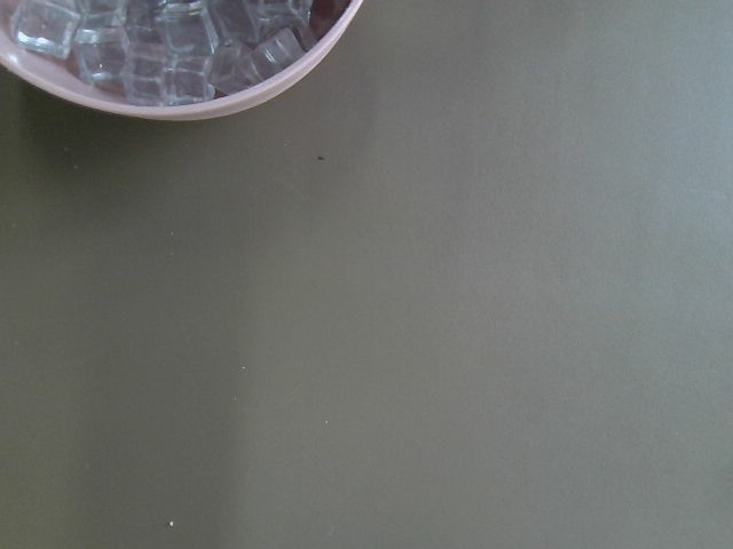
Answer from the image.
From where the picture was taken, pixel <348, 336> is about 319 mm away.
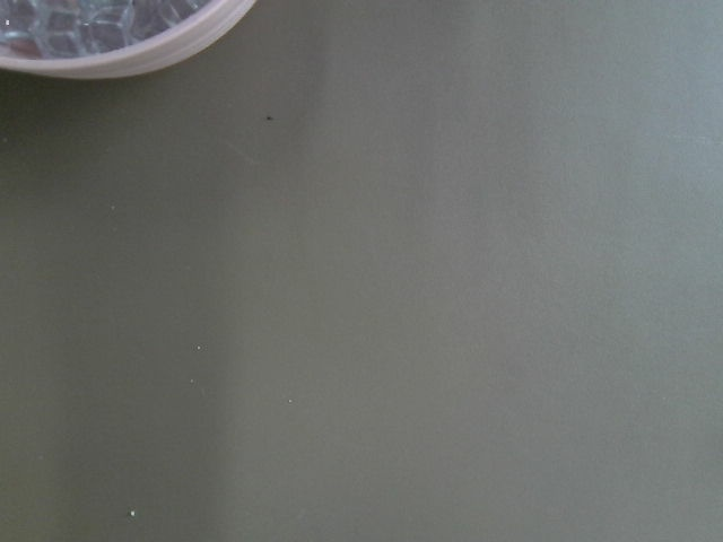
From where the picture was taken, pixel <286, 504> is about 301 mm away.
